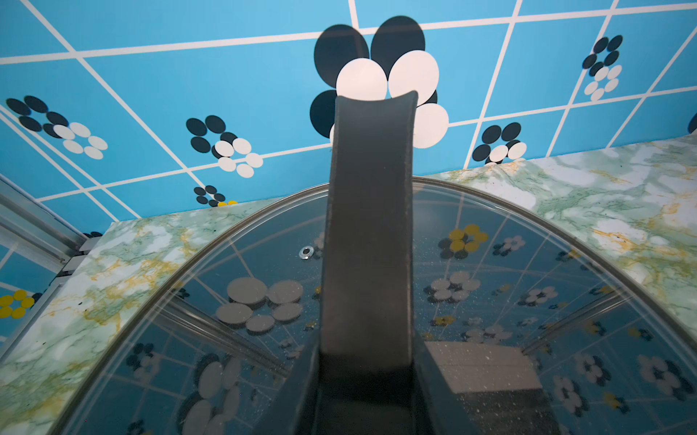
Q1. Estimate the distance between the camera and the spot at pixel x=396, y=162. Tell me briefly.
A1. Looks like 4.1 inches.

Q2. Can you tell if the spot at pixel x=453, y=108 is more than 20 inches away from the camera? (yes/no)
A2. No.

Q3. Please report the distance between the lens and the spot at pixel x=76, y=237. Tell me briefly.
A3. I'd say 13.6 inches.

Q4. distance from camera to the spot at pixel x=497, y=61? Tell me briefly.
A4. It's 10.5 inches away.

